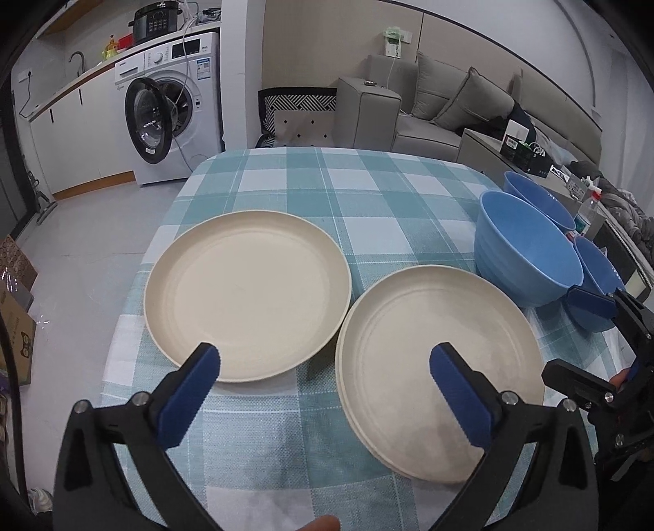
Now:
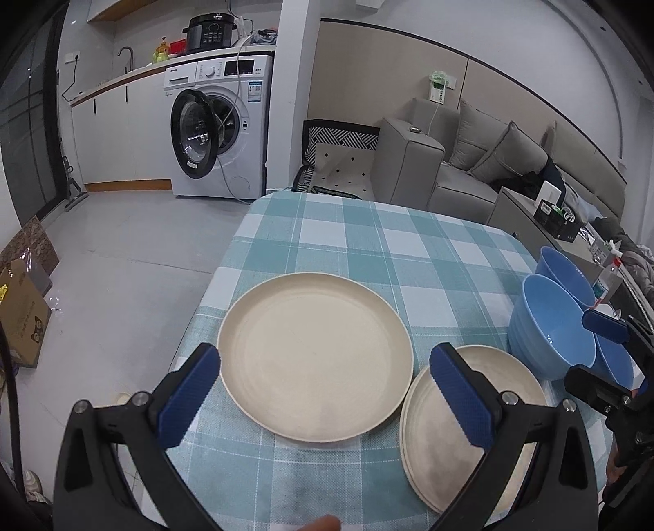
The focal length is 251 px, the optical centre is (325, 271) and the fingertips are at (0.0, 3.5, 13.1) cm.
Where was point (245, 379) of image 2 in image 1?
[175, 327]
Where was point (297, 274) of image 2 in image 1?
[226, 215]
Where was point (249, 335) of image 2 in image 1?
[179, 282]
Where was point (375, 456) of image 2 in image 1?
[316, 401]
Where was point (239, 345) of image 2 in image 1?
[169, 295]
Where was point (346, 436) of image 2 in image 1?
[278, 370]
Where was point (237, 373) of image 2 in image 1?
[166, 322]
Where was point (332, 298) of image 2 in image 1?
[263, 234]
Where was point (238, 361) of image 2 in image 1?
[167, 311]
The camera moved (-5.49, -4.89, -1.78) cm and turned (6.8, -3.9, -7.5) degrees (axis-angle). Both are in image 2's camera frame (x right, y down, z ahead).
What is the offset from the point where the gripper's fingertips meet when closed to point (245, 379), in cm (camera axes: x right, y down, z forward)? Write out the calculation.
Same point in image 1: (175, 327)
Lens distortion: too large to triangulate
Depth by eye ≈ 21.8 cm
Right of the camera ≈ -7.7 cm
Down from the camera ≈ 10.4 cm
Offset = (right, down, depth) - fingertips = (-7.7, 10.4, 21.8) - (0.0, 3.5, 13.1) = (-7.7, 6.9, 8.7) cm
Between the fingers? no
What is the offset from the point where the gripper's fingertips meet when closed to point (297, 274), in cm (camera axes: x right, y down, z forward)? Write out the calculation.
Same point in image 1: (226, 215)
Lens distortion: too large to triangulate
Depth by eye ≈ 30.4 cm
Right of the camera = (x - centre x) · depth / focal length = (297 - 325) · 30.4 / 251 = -3.4 cm
Down from the camera = (y - centre y) · depth / focal length = (274 - 271) · 30.4 / 251 = 0.4 cm
Offset = (right, down, depth) - fingertips = (-3.4, 0.4, 30.4) - (0.0, 3.5, 13.1) = (-3.4, -3.1, 17.3) cm
Between the fingers? no
